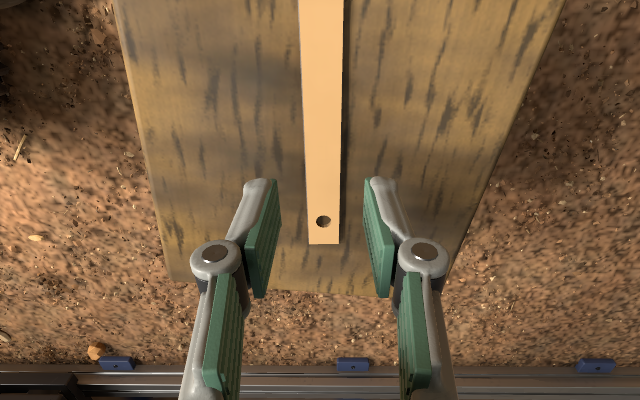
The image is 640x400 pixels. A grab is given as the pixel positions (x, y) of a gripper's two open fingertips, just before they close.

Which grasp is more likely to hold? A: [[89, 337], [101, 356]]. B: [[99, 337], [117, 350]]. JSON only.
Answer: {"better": "A", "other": "misses"}

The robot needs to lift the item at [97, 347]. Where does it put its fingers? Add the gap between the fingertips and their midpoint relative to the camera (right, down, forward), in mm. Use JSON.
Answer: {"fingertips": [[87, 347], [110, 347]], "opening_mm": 44, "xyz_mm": [-404, 269, 621]}

